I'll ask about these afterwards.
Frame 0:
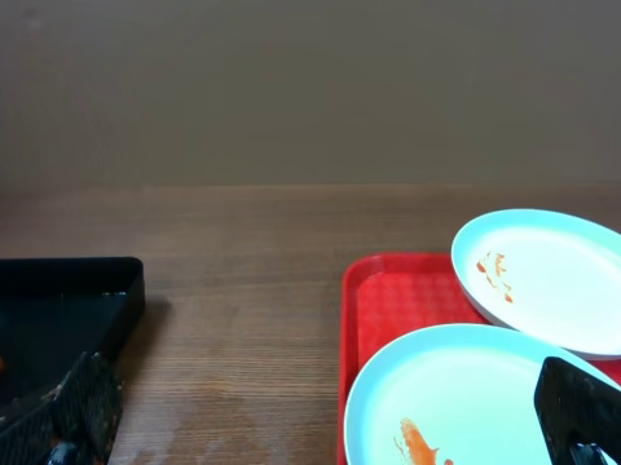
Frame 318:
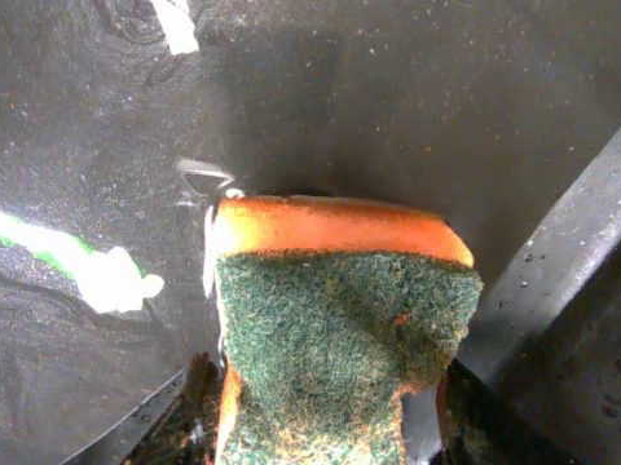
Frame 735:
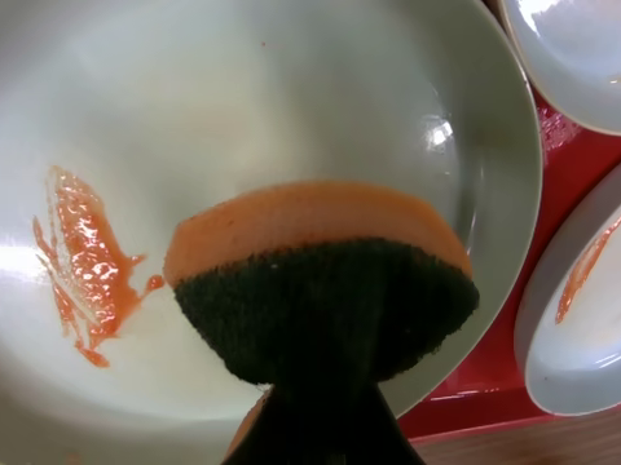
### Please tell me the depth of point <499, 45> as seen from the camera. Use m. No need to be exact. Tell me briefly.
0.11 m from the camera.

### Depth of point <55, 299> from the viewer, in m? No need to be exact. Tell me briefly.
Estimated at 0.13 m.

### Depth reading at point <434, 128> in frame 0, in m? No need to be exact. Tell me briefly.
Roughly 0.57 m from the viewpoint.

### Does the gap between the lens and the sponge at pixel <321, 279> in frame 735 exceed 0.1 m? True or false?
false

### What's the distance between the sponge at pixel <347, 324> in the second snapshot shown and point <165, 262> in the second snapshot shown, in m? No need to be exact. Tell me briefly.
Estimated: 0.05 m.

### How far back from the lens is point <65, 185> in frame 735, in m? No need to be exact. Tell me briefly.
Estimated at 0.11 m.

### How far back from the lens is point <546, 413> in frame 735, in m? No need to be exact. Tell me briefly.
Close to 0.24 m.

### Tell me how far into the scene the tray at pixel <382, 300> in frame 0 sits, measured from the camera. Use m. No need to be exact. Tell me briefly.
Looks like 0.38 m.

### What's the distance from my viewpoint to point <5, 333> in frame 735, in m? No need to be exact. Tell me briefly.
It's about 0.13 m away.

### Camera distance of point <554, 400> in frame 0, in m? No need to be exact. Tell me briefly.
Somewhere near 0.09 m.

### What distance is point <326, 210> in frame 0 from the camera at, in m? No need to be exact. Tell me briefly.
Roughly 0.54 m from the viewpoint.

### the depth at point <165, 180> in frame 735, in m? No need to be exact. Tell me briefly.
0.12 m or so.

